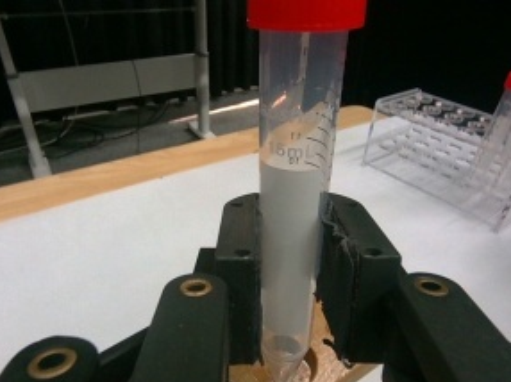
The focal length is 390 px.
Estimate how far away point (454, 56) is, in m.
1.021
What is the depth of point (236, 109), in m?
2.266
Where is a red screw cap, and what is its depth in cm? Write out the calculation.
Position in the image: (338, 16)
Opposite edges: (249, 16), (365, 16)
Size in the image = 365 - 249 = 116 px
True size ~ 2.0 cm
Distance from the camera = focal length * true size / size in the image = 390 * 2.0 / 116 = 6.7 cm
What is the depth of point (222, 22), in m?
2.139
